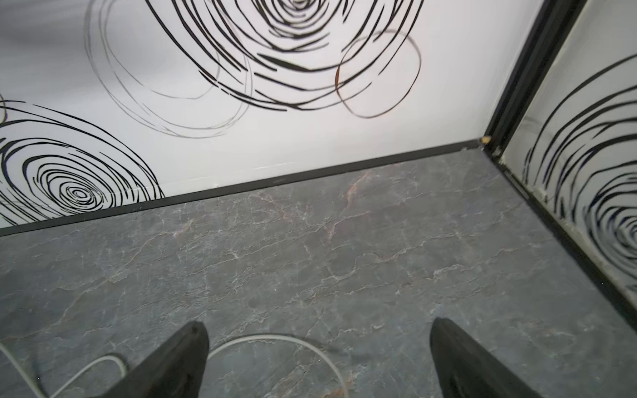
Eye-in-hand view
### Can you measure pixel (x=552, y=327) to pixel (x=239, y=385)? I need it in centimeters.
31.7 centimeters

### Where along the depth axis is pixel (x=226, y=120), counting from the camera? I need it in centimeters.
37.0 centimeters

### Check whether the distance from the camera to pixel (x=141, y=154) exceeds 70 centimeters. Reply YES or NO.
NO

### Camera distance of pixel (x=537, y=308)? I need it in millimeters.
252 millimeters

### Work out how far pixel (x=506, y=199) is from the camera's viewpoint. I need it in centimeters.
33.4 centimeters

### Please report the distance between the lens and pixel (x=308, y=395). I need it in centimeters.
23.4 centimeters

